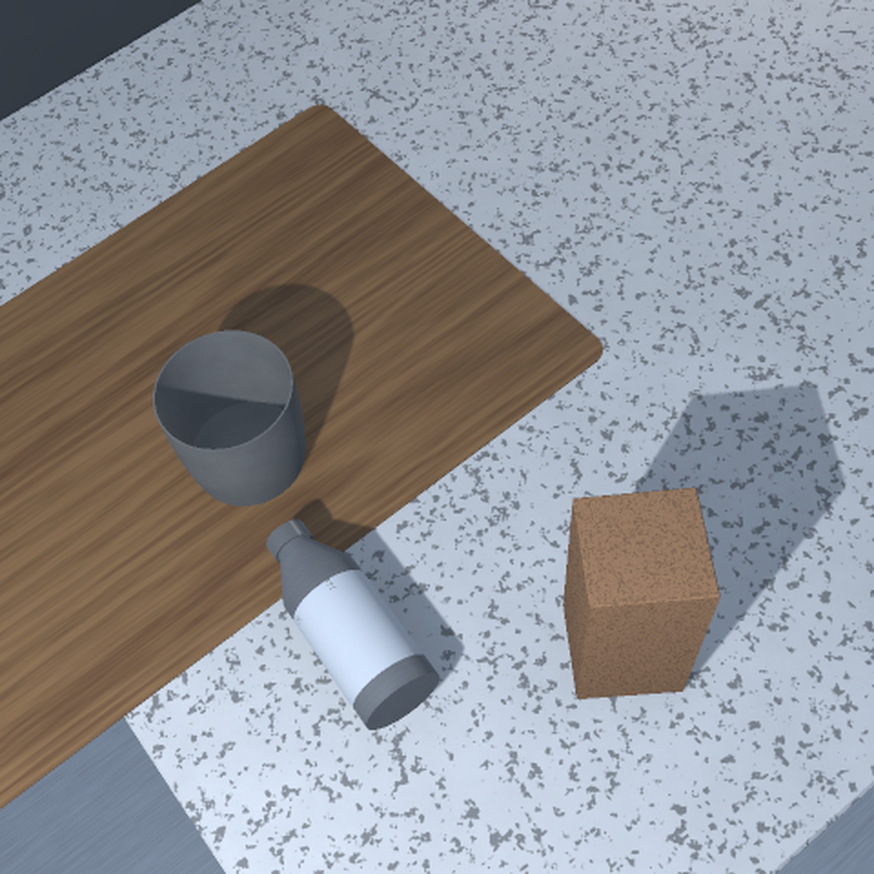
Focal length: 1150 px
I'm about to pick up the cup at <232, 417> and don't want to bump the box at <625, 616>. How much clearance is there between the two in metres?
0.209

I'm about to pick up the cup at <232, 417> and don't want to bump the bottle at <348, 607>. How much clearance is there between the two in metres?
0.039

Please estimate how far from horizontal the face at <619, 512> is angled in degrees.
0

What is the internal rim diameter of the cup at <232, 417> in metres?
0.096

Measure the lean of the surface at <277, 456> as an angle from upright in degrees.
2

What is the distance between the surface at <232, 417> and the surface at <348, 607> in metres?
0.208

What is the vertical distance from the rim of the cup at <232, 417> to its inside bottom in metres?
0.086

